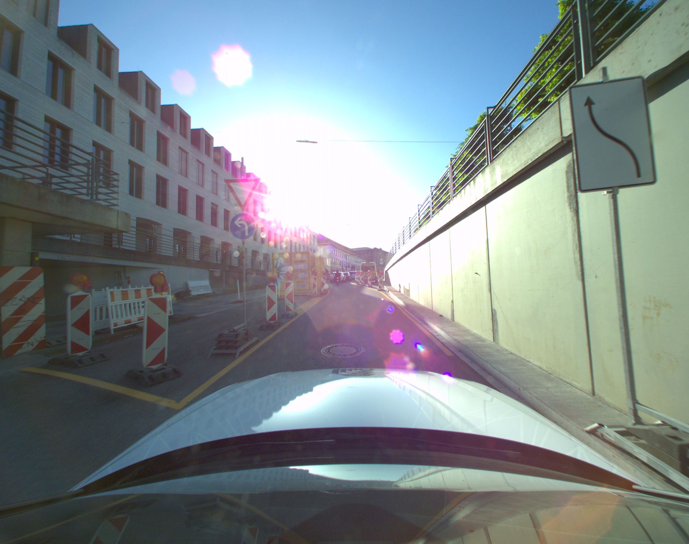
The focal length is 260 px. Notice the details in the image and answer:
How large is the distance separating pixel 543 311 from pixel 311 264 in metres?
14.1

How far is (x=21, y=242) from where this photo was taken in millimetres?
8493

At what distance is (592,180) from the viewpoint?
7.19 ft

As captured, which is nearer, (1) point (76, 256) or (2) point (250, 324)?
(2) point (250, 324)

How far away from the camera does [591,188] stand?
2.17 m

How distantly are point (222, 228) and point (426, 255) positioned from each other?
27.7m

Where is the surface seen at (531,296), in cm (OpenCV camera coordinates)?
(264, 38, 374)

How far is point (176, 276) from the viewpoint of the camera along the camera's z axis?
15664 mm

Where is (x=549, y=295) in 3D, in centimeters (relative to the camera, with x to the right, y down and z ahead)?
(259, 32, 334)

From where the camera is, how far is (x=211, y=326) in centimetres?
748

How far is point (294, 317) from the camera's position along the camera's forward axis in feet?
27.9

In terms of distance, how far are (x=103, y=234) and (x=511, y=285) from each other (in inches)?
374

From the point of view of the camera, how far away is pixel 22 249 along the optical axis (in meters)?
8.53

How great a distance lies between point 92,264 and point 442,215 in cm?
1421

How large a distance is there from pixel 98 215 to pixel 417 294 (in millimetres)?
10335

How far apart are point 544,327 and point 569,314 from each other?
55cm

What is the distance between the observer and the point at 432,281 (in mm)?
8707

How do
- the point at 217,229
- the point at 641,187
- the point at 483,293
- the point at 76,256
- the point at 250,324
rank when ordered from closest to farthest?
the point at 641,187, the point at 483,293, the point at 250,324, the point at 76,256, the point at 217,229

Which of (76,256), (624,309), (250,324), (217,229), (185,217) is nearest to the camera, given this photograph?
(624,309)

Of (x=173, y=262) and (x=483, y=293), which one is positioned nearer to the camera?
(x=483, y=293)

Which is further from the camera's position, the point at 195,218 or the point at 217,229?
the point at 217,229

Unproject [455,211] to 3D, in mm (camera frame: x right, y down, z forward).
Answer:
(2553, -1411, 6215)

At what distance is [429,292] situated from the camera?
29.6 ft
